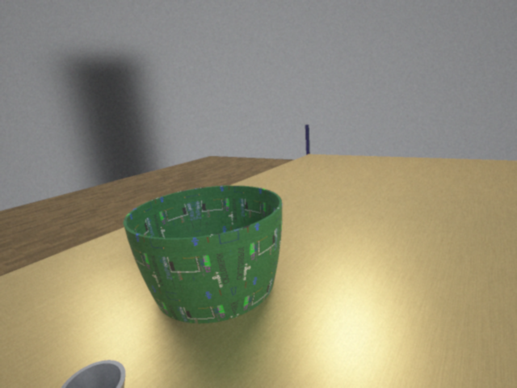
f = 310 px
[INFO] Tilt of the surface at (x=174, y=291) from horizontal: 80°
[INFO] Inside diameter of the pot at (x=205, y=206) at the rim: 9 inches
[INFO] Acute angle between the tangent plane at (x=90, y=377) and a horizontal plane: 75°
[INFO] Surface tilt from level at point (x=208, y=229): 79°
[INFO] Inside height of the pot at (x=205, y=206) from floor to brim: 5 inches
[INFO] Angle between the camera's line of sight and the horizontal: 17°
